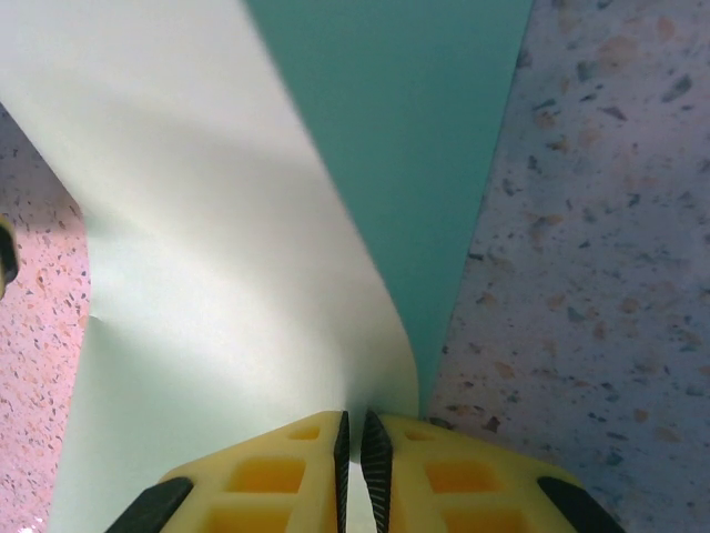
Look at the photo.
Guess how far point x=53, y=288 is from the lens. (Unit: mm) 128 mm
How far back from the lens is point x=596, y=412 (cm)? 7.1 cm
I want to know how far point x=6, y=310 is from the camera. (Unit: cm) 14.4 cm
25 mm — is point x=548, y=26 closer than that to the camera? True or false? false
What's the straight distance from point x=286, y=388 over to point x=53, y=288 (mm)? 83 mm
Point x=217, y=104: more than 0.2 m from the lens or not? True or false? false
